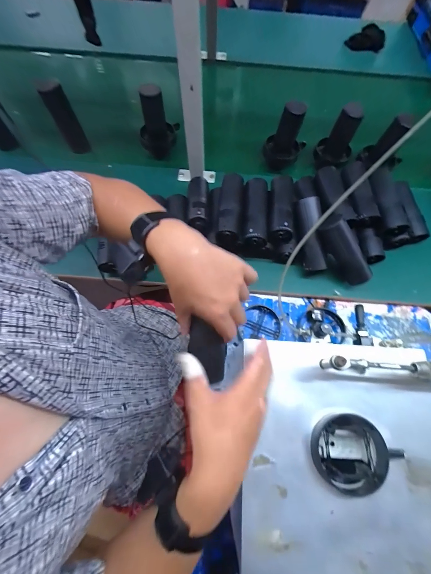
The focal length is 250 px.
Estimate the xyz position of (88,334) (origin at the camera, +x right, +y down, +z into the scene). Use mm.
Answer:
(-147, 55, 294)

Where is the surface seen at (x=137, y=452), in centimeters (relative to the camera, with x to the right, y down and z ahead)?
(-13.2, 28.0, 42.9)

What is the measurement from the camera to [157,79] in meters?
0.96

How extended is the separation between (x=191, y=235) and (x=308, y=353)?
0.900ft

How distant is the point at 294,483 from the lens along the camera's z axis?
0.35 metres

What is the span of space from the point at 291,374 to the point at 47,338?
0.34 metres

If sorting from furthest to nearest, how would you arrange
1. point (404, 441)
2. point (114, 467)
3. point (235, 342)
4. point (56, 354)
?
point (235, 342) > point (404, 441) > point (114, 467) > point (56, 354)

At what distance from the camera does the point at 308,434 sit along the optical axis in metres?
0.37

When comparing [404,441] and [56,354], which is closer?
[56,354]

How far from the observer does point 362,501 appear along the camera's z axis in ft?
1.15

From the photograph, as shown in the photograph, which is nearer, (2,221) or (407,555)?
(2,221)

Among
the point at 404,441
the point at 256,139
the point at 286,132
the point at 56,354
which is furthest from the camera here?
the point at 256,139

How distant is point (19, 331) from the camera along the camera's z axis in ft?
0.75

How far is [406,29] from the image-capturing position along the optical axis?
1.01 meters

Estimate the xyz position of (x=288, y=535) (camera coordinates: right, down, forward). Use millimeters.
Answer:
(95, 325, 332)

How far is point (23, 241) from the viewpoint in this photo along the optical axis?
0.28 metres

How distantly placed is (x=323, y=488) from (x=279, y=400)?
123 millimetres

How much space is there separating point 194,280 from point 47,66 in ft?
4.21

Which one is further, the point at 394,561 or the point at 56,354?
the point at 394,561

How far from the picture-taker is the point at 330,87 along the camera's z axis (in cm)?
104.9

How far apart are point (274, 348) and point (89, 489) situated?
0.973 ft

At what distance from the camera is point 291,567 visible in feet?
1.04

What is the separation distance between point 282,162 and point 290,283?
1.142 ft
